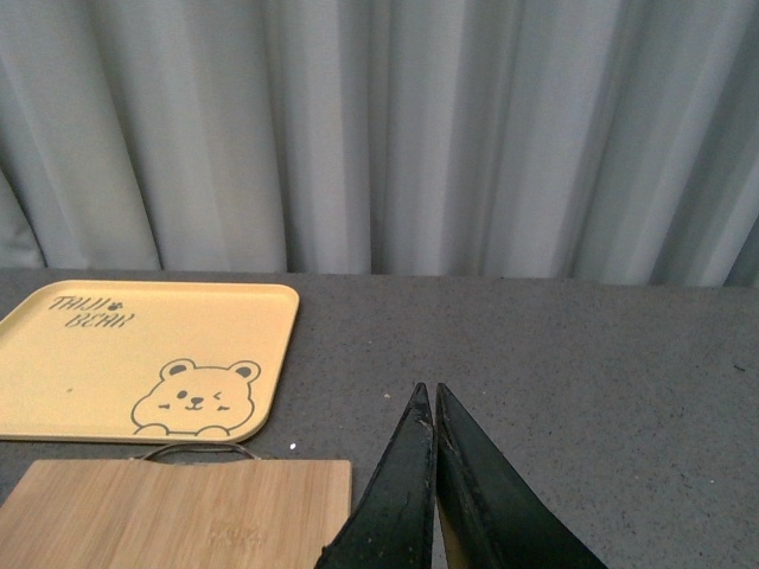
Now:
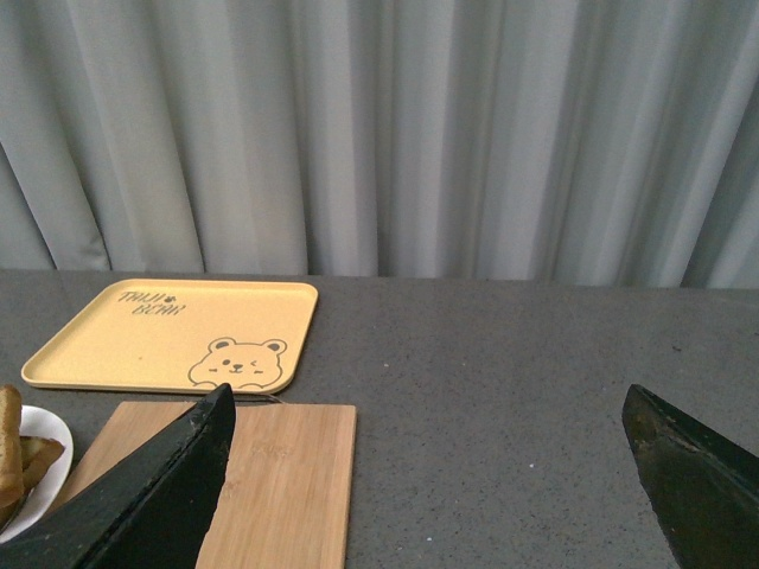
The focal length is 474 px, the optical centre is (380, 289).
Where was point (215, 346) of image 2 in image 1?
[168, 372]
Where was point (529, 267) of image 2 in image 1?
[551, 263]
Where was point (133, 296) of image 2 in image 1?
[68, 303]
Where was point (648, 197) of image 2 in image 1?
[695, 180]
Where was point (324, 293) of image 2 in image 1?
[307, 296]
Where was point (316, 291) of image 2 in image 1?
[296, 294]
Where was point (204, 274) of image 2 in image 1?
[160, 272]
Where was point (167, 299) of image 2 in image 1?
[112, 306]
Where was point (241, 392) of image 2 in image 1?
[199, 442]
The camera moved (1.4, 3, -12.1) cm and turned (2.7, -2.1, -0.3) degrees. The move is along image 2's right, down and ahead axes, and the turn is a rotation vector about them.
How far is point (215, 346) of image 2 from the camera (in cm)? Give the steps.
In image 1: (168, 372)
Lens distortion: small
Without the rotation = (168, 372) rotated by (-2.7, 2.1, 0.3) degrees = (186, 393)
Parallax in y = 393 - 346 = 47 px
Pixels from centre = 393 - 289 = 104 px
Depth = (focal length * move down - pixels from centre * move ahead) / parallax = (474 * 3 - 104 * (-12.1)) / 47 = (1422 - (-1258.4)) / 47 = 2680.4 / 47 = 57.0 cm
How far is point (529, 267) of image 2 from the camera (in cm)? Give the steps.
In image 1: (551, 263)
Lens distortion: small
Without the rotation = (551, 263) rotated by (-2.7, 2.1, 0.3) degrees = (571, 286)
Parallax in x = 571 - 529 = 42 px
Pixels from centre = 571 - 380 = 191 px
Depth = (focal length * move right - pixels from centre * move ahead) / parallax = (474 * 1.4 - 191 * (-12.1)) / 42 = (663.6 - (-2311.1)) / 42 = 2974.7 / 42 = 70.8 cm
